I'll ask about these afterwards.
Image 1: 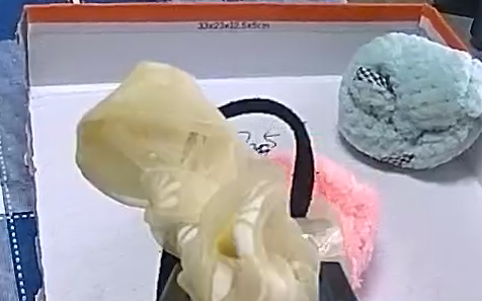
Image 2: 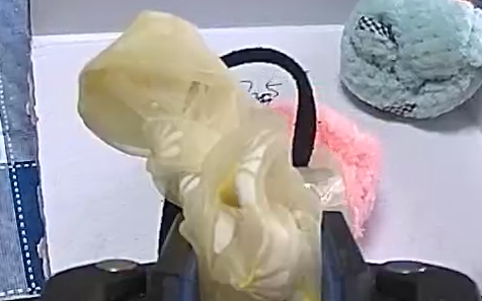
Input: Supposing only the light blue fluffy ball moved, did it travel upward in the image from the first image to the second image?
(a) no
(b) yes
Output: (b)
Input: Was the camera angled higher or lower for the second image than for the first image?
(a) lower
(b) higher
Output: (a)
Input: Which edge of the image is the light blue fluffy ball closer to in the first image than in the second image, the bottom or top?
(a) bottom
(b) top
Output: (a)
